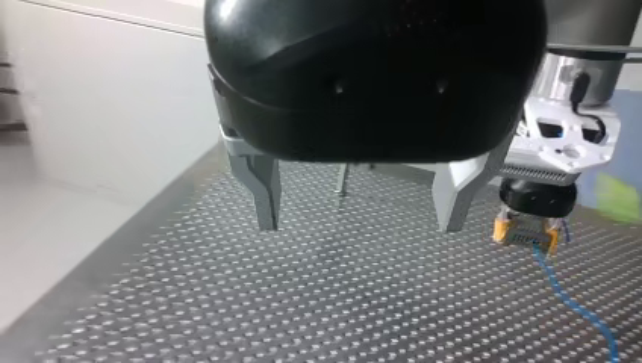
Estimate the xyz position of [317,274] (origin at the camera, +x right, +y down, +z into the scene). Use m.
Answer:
(-0.011, 0.100, 0.584)

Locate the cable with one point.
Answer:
(574,307)

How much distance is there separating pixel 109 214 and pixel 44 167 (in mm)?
328

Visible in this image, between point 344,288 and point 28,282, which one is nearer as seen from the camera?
point 344,288

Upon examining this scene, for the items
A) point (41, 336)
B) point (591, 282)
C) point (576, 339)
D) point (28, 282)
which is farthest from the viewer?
point (28, 282)

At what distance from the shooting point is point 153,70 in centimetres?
145.9

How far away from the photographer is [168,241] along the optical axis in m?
0.598

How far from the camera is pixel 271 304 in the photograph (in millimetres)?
530

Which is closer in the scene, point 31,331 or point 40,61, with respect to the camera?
point 31,331

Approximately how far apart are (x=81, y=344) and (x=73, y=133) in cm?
143.1

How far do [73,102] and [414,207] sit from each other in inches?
53.58

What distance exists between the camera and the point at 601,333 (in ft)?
1.837

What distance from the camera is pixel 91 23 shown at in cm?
142.0

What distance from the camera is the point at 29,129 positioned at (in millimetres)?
1700

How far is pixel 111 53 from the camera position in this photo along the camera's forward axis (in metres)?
1.460

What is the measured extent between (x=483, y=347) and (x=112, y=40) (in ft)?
4.612

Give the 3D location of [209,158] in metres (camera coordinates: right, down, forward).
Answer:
(-0.201, -0.065, 0.795)

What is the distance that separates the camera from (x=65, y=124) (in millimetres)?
1649
